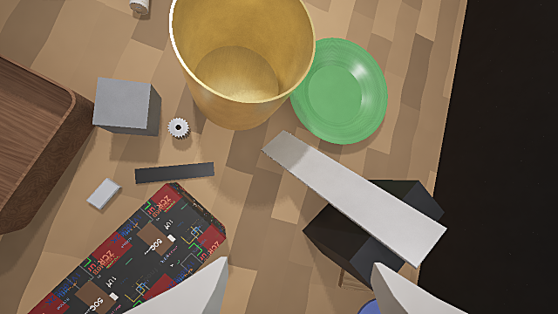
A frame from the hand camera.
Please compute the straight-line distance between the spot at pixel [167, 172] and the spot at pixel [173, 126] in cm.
5.9 centimetres.

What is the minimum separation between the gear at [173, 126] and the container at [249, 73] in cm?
2.3 centimetres.

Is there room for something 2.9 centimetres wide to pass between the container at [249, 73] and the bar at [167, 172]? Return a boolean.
True

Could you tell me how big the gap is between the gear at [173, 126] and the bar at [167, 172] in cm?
3.2 centimetres.

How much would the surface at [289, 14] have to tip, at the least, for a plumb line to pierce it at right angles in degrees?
90°.

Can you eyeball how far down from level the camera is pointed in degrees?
75°.

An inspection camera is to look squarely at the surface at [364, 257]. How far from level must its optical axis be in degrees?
90°.

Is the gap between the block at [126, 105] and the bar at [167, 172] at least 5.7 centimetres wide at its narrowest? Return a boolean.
False

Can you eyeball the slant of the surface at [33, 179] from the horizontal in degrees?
90°.

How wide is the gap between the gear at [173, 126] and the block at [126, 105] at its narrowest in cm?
1.5 centimetres.

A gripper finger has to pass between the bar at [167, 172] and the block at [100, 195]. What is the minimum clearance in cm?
1.5 centimetres.

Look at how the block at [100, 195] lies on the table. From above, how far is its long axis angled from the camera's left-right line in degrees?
54°.

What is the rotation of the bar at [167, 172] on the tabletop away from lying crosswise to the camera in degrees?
6°.

